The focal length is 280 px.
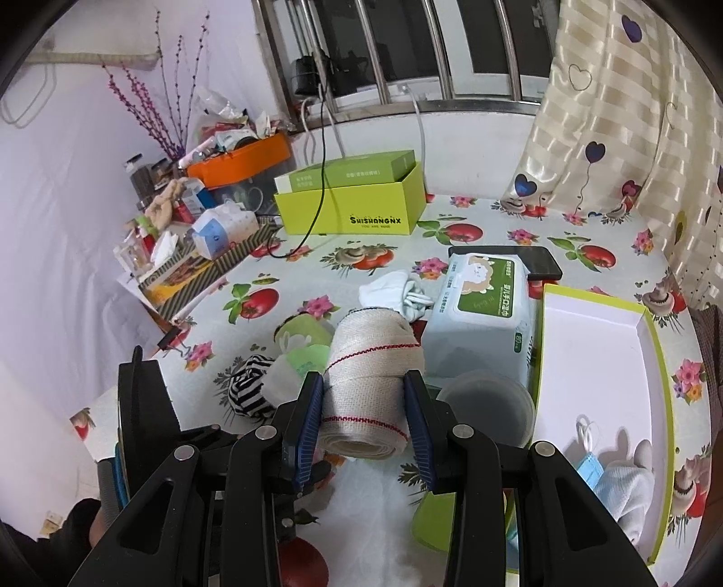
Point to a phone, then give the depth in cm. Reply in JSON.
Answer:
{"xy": [540, 263], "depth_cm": 32.7}

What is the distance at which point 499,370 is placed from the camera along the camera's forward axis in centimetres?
19.0

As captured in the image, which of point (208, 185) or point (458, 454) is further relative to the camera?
point (208, 185)

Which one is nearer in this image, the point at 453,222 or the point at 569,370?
the point at 569,370

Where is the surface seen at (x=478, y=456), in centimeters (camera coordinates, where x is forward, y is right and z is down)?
(6.5, 3.3, 4.2)

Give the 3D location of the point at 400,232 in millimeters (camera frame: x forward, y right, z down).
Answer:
(467, 68, -129)

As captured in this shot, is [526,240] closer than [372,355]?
No

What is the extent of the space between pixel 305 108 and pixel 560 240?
0.649 meters

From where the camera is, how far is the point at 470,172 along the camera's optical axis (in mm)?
497

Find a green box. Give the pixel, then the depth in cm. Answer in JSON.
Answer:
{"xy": [352, 203], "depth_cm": 45.9}

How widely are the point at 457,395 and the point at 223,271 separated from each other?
1.620 feet

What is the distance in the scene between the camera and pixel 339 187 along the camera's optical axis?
44.7 cm

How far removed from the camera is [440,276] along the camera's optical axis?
0.363 m

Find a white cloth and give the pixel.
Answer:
(619, 487)

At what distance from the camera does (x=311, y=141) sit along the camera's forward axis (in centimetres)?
61.3

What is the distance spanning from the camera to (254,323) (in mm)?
369

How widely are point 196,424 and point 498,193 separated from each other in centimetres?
64.7

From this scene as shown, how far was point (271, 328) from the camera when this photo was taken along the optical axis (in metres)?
0.353

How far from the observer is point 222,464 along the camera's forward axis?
0.216ft

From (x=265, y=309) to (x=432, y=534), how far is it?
35.1cm
